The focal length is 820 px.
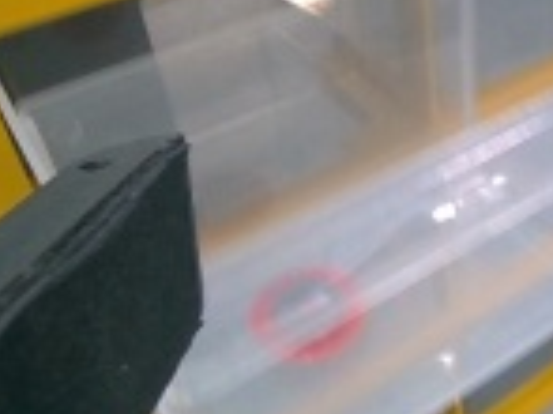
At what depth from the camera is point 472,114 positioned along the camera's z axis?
0.233 metres

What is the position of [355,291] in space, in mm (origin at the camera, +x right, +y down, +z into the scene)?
(14, 14, 140)

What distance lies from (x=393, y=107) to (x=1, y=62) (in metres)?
0.093

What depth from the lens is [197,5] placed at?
0.211 metres

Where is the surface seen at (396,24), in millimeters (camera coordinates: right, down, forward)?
(31, -47, 207)

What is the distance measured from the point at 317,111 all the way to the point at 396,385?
0.070 metres

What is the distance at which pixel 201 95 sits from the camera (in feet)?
0.638

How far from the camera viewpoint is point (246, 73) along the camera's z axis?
19.6 cm

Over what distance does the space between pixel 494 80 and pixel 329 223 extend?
0.109 metres

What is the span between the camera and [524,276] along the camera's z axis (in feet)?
0.618

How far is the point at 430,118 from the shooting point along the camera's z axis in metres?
0.228

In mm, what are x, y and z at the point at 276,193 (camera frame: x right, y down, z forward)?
(1, -4, 217)

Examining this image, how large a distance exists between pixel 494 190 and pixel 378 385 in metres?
0.060

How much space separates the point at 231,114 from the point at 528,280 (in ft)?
0.264

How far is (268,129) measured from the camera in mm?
206

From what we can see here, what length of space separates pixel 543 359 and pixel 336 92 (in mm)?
261

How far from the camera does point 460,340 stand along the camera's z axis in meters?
0.187

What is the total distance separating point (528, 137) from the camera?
14.0 cm
